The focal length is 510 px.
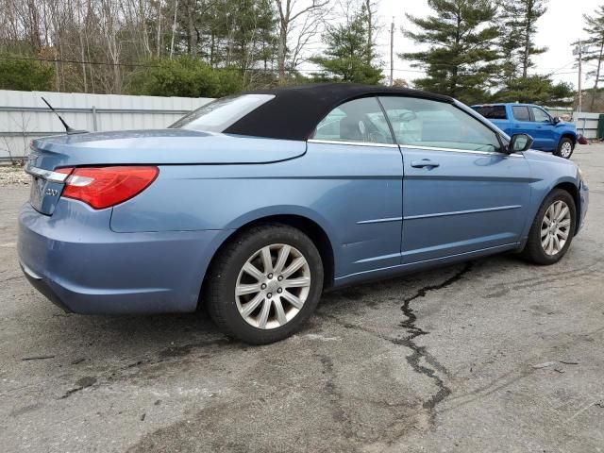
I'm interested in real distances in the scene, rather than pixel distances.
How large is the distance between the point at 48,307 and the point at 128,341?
869 millimetres

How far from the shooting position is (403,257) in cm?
349

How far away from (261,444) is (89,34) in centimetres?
2666

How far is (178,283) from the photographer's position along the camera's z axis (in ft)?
8.54

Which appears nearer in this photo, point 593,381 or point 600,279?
point 593,381

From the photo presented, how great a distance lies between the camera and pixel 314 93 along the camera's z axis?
10.8ft

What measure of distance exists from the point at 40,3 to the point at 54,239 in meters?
26.1

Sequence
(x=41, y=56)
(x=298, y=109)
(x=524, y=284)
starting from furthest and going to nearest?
(x=41, y=56) > (x=524, y=284) > (x=298, y=109)

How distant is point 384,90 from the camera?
3.51 m

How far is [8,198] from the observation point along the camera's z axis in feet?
26.5

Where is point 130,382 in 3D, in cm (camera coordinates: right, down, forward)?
(-85, 78, 253)

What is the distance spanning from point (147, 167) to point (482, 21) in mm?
37833

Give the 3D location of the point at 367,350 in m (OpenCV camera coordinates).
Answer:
(0.37, 0.71, 2.90)

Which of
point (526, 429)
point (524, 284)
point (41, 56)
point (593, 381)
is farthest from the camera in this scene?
point (41, 56)

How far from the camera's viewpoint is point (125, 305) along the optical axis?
2537 mm

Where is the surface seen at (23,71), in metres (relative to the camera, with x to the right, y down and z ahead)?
(-7.83, -4.36, 14.33)

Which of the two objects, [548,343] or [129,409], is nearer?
[129,409]

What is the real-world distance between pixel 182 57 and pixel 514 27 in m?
28.7

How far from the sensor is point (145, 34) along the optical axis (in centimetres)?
2553

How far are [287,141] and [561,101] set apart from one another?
41.5 metres

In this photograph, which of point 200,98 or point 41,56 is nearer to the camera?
point 200,98

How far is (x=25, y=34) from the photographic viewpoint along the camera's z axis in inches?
930

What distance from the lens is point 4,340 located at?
9.84ft
